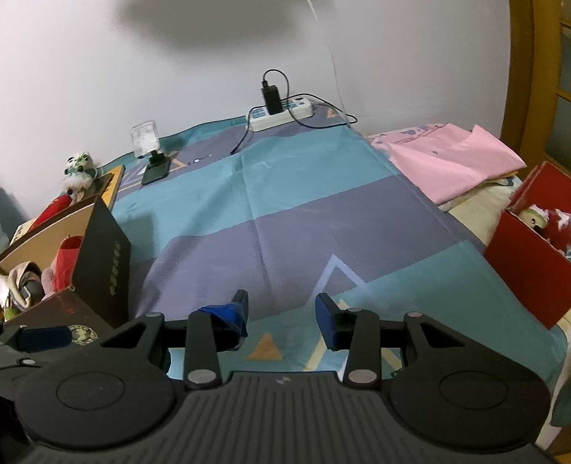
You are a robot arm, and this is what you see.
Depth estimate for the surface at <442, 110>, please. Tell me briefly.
0.794 m.

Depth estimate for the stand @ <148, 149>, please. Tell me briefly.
0.547 m.

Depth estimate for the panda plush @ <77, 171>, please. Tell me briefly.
0.566 m.

